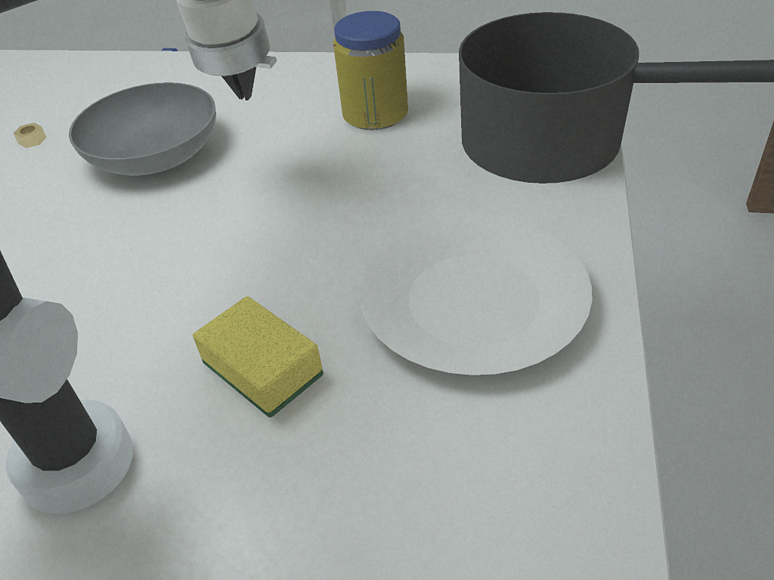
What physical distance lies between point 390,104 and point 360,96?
4.0 centimetres

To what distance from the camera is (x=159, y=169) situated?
0.88m

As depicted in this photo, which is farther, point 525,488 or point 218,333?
point 218,333

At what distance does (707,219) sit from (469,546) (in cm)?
162.8

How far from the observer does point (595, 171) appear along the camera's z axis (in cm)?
84.3

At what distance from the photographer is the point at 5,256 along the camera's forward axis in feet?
2.67

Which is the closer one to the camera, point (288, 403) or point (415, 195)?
point (288, 403)

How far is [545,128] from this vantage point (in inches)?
30.94

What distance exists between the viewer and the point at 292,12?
305.2 centimetres

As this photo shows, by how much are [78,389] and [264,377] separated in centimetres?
19.0

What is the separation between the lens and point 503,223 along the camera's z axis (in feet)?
2.50

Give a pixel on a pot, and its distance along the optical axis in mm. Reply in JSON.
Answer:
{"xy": [562, 120], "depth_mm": 777}

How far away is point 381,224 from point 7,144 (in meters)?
0.56

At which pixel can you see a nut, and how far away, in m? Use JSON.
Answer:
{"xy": [29, 135], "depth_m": 0.969}

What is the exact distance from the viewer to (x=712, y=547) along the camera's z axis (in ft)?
4.20

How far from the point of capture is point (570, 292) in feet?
2.26

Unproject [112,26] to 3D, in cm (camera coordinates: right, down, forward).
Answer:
(-116.3, -111.8, 308.8)

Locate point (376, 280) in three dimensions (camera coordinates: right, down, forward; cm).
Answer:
(-1.0, -0.9, 71.7)

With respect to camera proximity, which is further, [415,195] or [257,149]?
[257,149]
